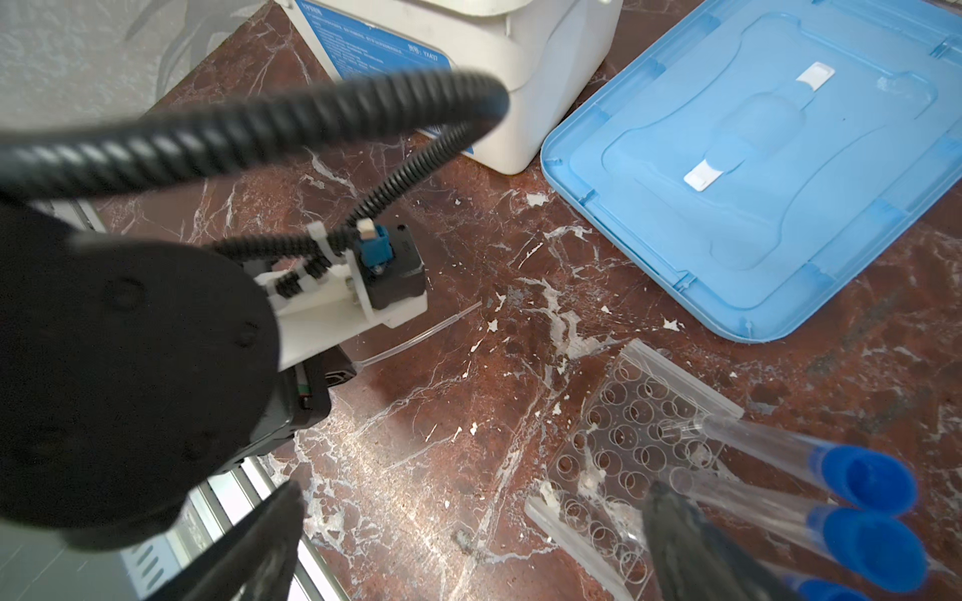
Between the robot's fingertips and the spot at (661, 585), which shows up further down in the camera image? The spot at (661, 585).
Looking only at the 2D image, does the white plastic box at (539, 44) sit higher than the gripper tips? Yep.
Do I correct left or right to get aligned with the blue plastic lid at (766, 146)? Right.
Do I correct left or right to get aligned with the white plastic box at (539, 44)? Right.
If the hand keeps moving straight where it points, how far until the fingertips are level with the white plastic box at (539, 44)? 21.8 cm.
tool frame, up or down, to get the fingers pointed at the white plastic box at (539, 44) Up.
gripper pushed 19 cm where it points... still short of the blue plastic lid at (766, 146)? Yep.
